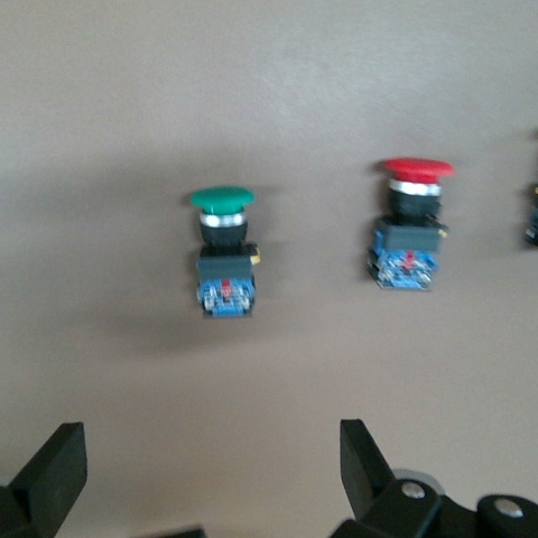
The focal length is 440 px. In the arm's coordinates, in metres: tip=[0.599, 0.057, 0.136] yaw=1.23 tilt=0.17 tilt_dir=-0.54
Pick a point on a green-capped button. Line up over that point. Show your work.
Green-capped button: pixel (218, 201)
Going straight down, the gripper lands at: (227, 316)
Offset right in the picture ≈ -0.004 m
Offset up in the picture ≈ 0.073 m
Picture right, in the arm's axes = (cos(yaw), sin(yaw)) = (cos(1.23), sin(1.23)) = (0.334, 0.942)
Picture up, in the arm's axes = (-sin(yaw), cos(yaw)) = (-0.942, 0.334)
Move = offset right × picture right + offset up × picture up = -0.004 × (0.334, 0.942) + 0.073 × (-0.942, 0.334) = (-0.070, 0.021) m
Goal = tip + move = (0.599, 0.057) + (-0.070, 0.021) = (0.529, 0.078) m
Distance to move = √((-0.070)² + 0.021²) = 0.073 m
Lined up before the move (within 0.02 m)? 0.073 ≥ 0.02, so no
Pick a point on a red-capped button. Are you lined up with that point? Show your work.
Red-capped button: pixel (416, 170)
Going straight down, the gripper lands at: (227, 316)
Offset right in the picture ≈ 0.109 m
Offset up in the picture ≈ 0.088 m
Picture right, in the arm's axes = (cos(yaw), sin(yaw)) = (cos(1.23), sin(1.23)) = (0.334, 0.942)
Picture up, in the arm's axes = (-sin(yaw), cos(yaw)) = (-0.942, 0.334)
Move = offset right × picture right + offset up × picture up = 0.109 × (0.334, 0.942) + 0.088 × (-0.942, 0.334) = (-0.046, 0.132) m
Goal = tip + move = (0.599, 0.057) + (-0.046, 0.132) = (0.553, 0.189) m
Distance to move = √((-0.046)² + 0.132²) = 0.140 m
Lined up (within 0.02 m)? 0.140 ≥ 0.02, so no
